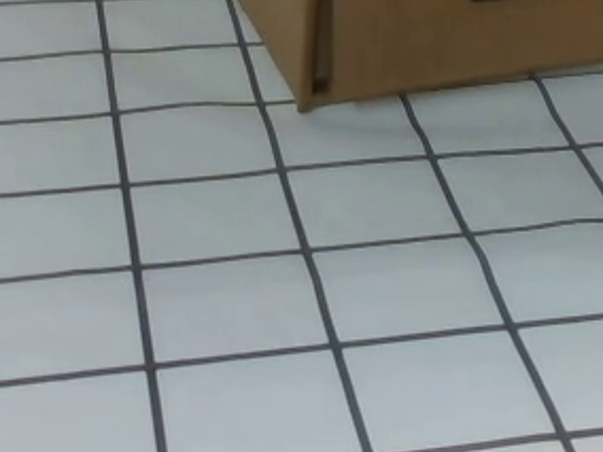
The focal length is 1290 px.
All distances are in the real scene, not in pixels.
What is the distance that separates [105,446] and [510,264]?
0.133 m

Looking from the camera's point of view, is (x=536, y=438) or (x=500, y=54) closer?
(x=536, y=438)

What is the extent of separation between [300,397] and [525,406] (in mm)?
59

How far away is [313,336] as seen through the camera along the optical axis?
0.357 m

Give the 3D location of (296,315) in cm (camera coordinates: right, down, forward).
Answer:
(-0.1, 2.5, 36.4)

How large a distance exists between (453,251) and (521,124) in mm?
75

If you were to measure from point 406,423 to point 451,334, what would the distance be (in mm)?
37

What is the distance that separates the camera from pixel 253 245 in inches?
15.23

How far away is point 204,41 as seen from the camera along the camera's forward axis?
0.479 meters

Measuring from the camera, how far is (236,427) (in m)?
0.330

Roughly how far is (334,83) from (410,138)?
3.3 centimetres

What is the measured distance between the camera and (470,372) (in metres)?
0.349

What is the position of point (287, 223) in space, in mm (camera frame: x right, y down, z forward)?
(-4, -1, 396)

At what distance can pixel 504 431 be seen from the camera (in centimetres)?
33.2

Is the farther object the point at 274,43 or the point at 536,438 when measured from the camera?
the point at 274,43

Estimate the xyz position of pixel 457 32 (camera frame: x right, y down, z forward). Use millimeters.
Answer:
(54, -67, 443)

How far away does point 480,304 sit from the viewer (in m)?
0.370

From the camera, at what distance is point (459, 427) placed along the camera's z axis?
333mm

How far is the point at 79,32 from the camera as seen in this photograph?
0.483 m
